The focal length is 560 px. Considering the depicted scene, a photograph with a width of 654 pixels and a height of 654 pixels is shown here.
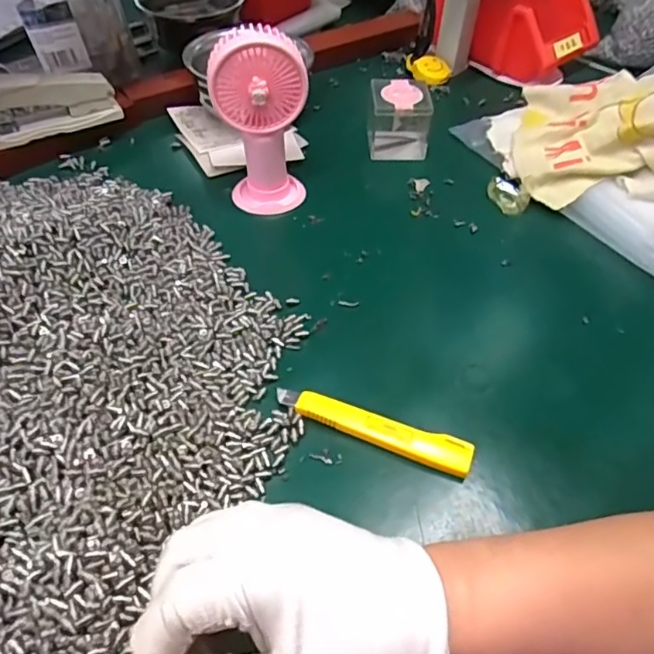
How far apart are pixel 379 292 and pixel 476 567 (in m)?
0.246

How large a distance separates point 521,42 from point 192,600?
2.123ft

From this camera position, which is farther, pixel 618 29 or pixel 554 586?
pixel 618 29

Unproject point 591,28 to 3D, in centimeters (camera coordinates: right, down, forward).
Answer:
(31.1, -35.1, 66.1)

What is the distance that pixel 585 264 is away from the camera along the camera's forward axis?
1.514 feet

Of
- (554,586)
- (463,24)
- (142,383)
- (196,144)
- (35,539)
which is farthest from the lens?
(463,24)

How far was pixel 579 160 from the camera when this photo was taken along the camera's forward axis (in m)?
0.494

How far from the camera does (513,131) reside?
1.805ft

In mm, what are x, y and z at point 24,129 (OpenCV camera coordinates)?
(-282, -184, 521)

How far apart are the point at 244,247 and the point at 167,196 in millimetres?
100

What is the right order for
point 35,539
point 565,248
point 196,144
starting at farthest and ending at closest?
point 196,144
point 565,248
point 35,539

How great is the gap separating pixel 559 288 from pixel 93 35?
51.8cm

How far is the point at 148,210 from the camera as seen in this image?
48.4 centimetres

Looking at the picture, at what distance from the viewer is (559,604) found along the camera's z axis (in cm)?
23.9

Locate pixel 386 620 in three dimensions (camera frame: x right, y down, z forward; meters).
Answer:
(0.023, 0.111, 0.213)

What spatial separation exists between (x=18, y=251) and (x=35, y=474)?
0.177 m

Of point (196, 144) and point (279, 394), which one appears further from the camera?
point (196, 144)

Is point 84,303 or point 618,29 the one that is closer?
point 84,303

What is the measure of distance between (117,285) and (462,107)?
433 mm

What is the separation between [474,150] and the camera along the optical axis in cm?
56.2

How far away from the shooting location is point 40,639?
0.862ft

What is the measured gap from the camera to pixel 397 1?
749 millimetres

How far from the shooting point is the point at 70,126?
53.8 centimetres
